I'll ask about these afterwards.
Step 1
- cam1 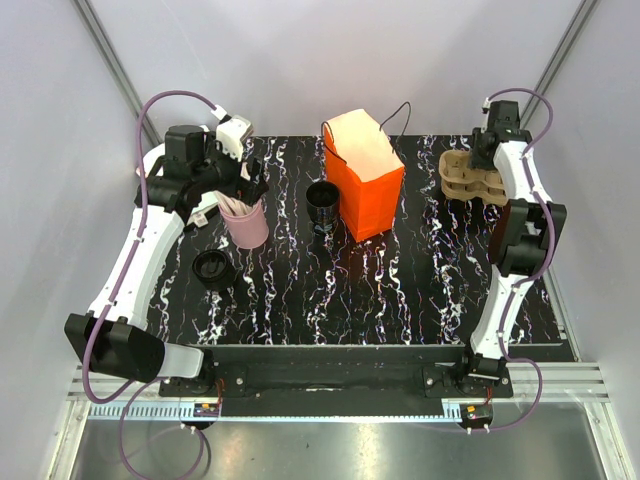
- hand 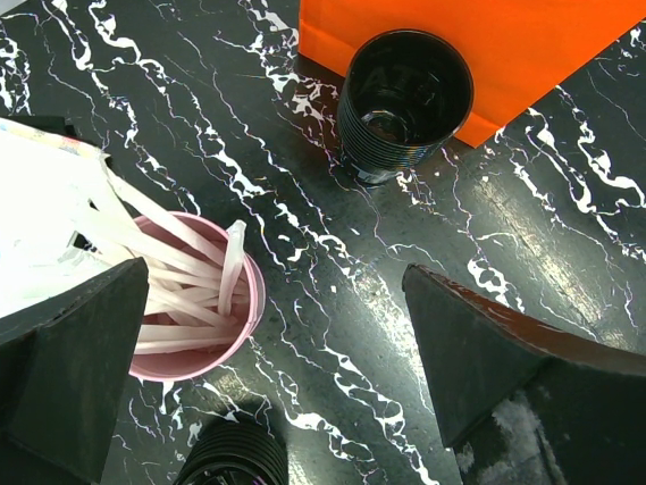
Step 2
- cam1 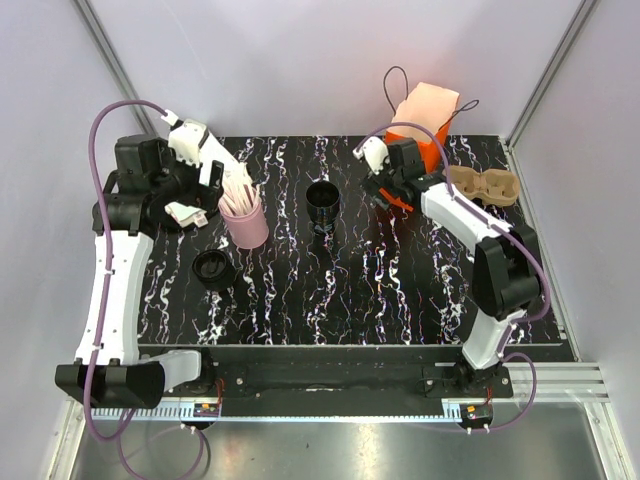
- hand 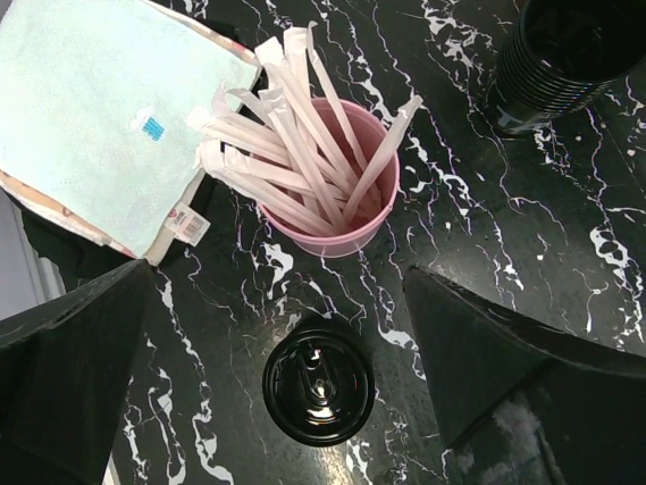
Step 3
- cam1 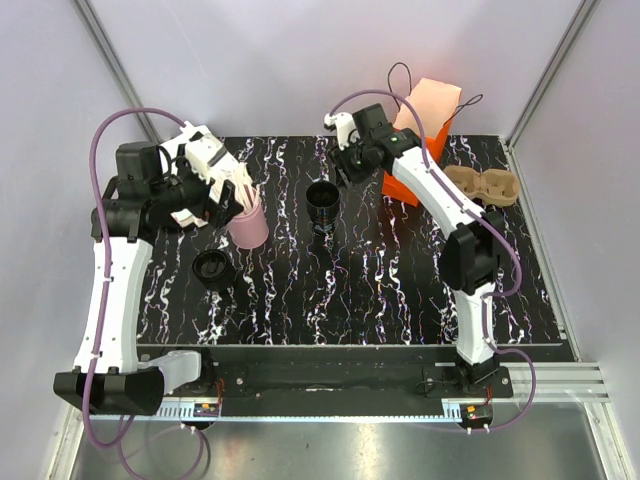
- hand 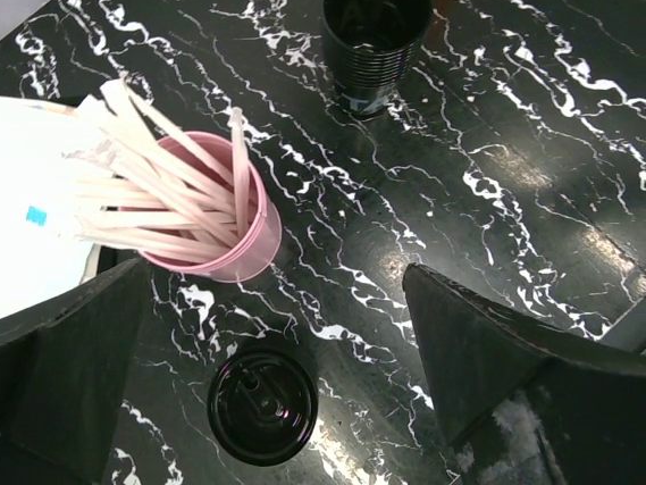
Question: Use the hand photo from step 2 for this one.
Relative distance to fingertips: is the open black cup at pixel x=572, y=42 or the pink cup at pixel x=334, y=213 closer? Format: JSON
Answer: {"estimate": "pink cup"}

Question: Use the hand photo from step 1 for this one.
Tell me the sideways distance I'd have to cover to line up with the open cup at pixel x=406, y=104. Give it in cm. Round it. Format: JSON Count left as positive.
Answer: {"left_cm": -11}

